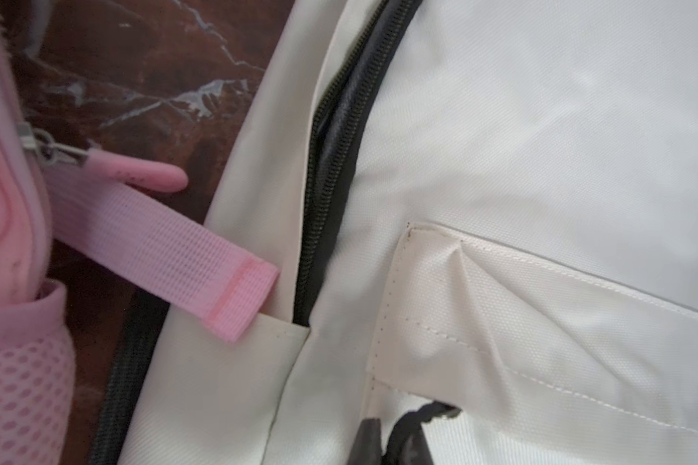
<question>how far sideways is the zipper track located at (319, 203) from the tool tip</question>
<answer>Left 2.7 cm</answer>
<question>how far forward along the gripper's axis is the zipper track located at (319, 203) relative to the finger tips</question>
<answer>5.5 cm</answer>
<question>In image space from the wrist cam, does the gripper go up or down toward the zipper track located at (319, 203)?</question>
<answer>Up</answer>
